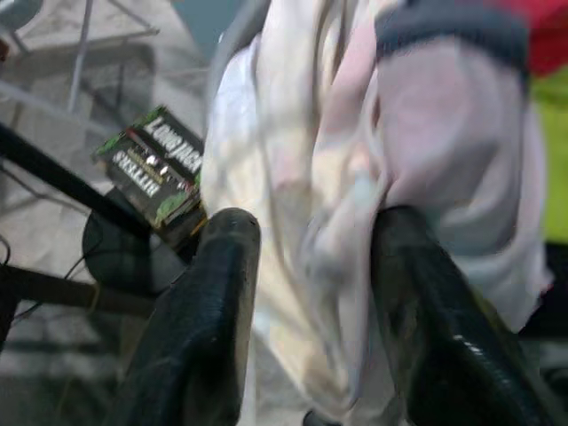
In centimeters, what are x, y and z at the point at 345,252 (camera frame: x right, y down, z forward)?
(1.5, 0.9, 8.7)

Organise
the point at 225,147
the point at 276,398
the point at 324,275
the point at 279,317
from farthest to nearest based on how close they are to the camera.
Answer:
the point at 276,398, the point at 225,147, the point at 279,317, the point at 324,275

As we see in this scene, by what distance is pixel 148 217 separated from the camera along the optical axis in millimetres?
703

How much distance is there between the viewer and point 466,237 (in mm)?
93

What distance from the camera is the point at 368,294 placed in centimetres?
8.7

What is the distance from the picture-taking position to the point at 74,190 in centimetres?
61.0

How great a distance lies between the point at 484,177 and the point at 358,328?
50mm

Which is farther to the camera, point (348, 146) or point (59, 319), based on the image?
point (59, 319)

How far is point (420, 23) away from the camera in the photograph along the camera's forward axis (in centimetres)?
9.8

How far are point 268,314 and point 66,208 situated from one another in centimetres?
91.3

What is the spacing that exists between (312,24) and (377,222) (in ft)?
0.323

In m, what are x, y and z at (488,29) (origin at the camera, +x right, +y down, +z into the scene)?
(0.055, -0.050, 0.096)

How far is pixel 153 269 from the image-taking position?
2.669ft

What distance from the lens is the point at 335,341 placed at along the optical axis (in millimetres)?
105

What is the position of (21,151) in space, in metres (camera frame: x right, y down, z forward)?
(-0.370, -0.088, 0.498)

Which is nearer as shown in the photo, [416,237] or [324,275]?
[416,237]

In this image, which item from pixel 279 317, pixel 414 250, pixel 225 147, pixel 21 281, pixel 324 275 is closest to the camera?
pixel 414 250

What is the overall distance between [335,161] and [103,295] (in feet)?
2.055

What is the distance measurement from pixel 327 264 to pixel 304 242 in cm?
2.8

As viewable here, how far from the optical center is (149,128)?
77.2 centimetres

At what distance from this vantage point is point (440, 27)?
9.7 cm

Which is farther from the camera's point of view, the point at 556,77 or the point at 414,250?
the point at 556,77

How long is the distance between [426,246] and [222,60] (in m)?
0.193
